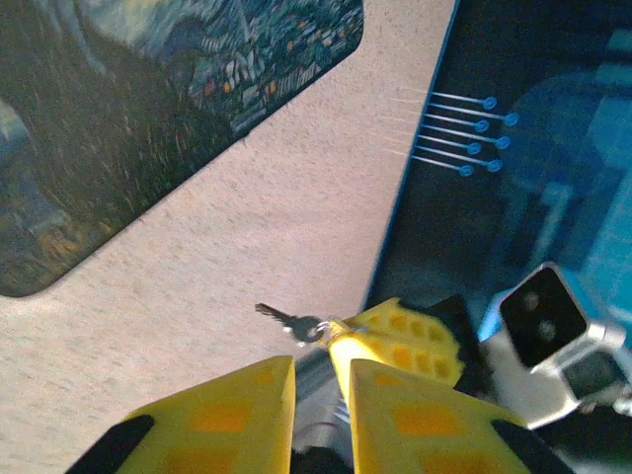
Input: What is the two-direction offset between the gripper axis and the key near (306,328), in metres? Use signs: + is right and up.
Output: -0.007, -0.049
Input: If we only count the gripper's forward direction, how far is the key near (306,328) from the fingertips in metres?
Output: 0.075
